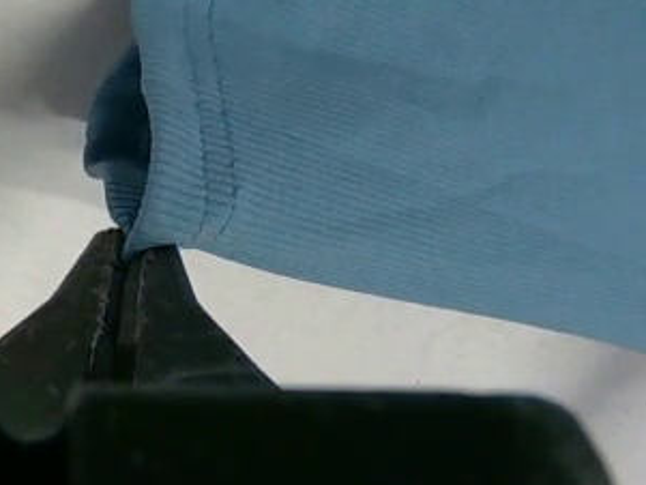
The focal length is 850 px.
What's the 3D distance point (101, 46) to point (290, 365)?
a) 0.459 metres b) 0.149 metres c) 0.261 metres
b)
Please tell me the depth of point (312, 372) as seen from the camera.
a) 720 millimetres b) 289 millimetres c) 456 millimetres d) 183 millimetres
b)
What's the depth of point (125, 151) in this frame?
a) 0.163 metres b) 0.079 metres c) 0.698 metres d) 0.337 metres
a)
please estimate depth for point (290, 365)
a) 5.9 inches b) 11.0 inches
b)
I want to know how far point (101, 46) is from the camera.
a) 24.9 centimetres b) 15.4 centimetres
b)
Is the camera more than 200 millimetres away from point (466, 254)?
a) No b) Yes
b)
